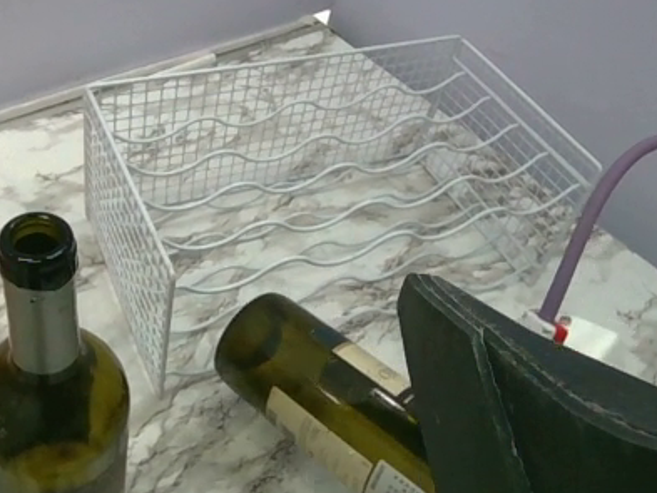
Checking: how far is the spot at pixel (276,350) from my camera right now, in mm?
468 millimetres
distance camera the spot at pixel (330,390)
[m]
0.444 metres
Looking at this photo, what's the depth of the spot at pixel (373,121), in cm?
84.3 centimetres
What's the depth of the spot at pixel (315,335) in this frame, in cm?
47.0 centimetres
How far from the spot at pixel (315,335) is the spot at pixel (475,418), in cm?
35.9 centimetres
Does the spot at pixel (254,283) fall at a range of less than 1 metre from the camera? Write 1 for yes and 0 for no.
1
